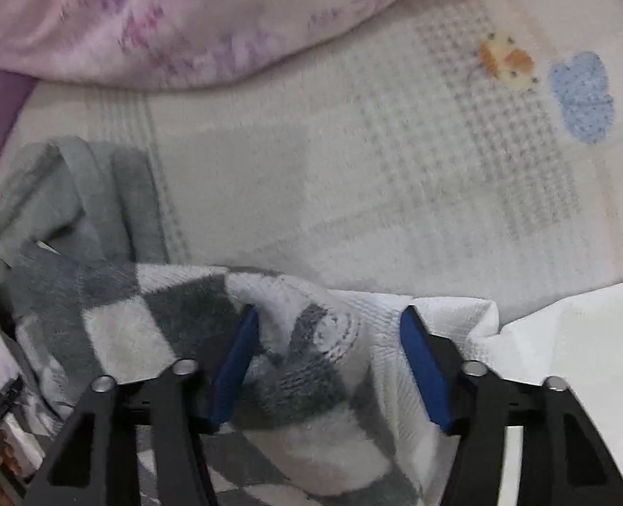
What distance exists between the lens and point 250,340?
0.341 feet

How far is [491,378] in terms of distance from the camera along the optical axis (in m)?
0.07

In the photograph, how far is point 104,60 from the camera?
0.10m

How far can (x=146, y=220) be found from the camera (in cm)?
14.6

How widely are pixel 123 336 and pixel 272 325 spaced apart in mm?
81

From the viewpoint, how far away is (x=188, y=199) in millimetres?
140

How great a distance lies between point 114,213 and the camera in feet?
0.46

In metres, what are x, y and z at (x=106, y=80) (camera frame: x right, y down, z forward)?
(-0.117, -0.093, 0.115)

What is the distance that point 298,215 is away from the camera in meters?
0.13

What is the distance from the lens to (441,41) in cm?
10.2

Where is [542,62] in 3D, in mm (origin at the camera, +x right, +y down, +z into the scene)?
(114, -94, 90)

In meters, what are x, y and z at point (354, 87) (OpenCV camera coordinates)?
(0.018, -0.073, 0.115)

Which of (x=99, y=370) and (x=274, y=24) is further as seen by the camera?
(x=99, y=370)

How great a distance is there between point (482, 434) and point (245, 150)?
0.14 meters

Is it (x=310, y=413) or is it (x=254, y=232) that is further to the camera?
(x=254, y=232)

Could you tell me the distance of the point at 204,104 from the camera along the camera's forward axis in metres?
0.13

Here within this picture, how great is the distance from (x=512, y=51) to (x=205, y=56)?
0.15 meters

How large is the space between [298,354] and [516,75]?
0.519 feet

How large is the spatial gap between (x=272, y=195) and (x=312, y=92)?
0.165ft

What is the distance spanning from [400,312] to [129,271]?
129 millimetres

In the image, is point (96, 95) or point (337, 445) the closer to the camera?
point (337, 445)
